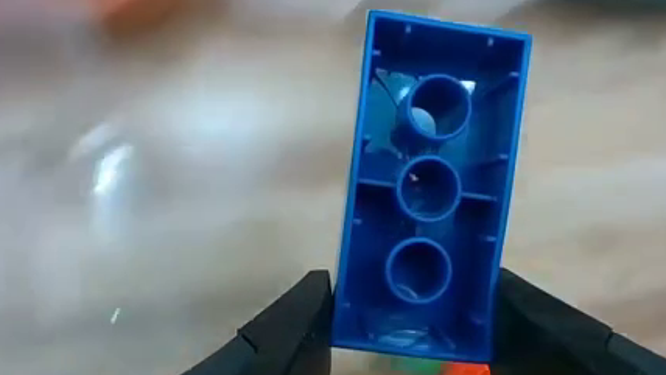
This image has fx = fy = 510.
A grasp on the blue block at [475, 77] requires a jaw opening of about 30 millimetres.
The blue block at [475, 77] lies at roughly 102 millimetres from the camera.
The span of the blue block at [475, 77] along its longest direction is 63 millimetres.
